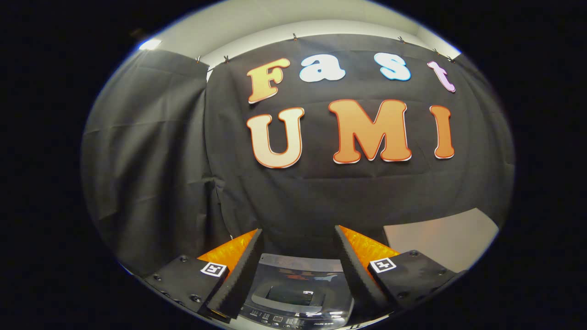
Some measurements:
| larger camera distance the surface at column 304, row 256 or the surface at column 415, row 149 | the surface at column 304, row 256 |
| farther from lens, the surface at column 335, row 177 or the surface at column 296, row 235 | the surface at column 296, row 235 |
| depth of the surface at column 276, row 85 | 69.1cm |
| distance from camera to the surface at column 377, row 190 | 62.4cm |
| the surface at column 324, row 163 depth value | 68.1cm |
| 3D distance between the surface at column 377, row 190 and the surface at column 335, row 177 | 22.5cm |
